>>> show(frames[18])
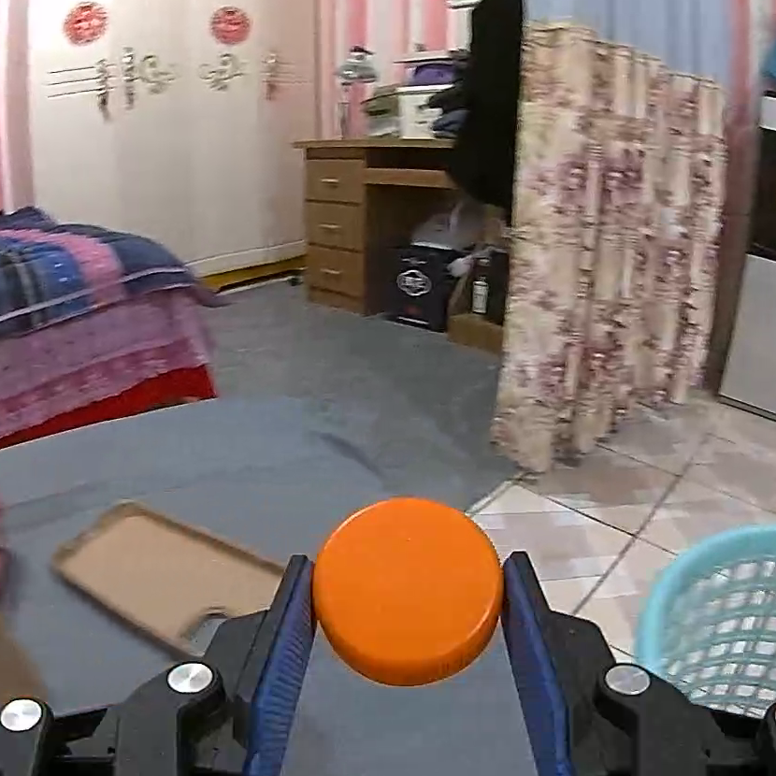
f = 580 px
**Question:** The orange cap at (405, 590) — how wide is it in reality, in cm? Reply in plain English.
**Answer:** Probably around 3.6 cm.

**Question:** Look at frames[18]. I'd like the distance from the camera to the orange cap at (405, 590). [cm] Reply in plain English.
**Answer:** The orange cap at (405, 590) sits about 10.5 cm away.

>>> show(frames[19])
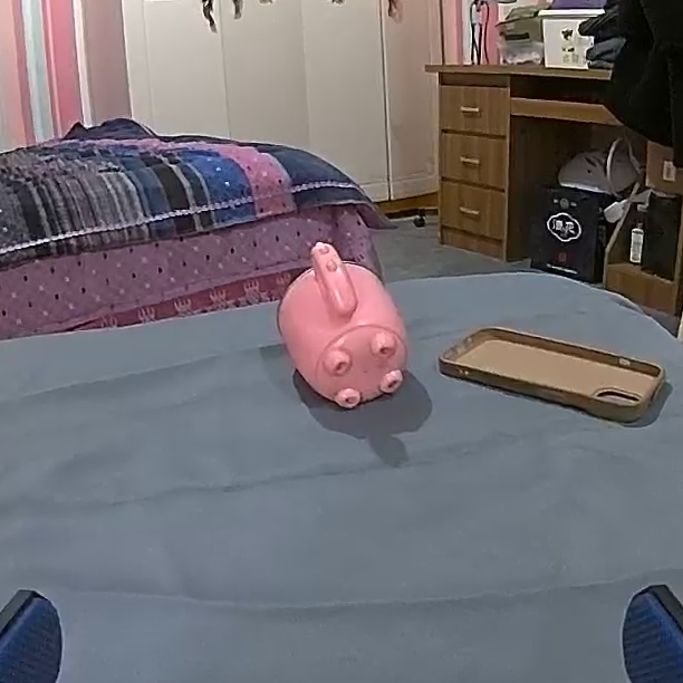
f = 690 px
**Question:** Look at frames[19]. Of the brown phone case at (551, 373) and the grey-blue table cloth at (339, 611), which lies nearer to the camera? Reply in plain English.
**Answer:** The grey-blue table cloth sits closer.

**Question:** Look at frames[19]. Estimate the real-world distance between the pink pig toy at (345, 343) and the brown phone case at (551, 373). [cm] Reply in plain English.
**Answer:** Close to 15.1 cm.

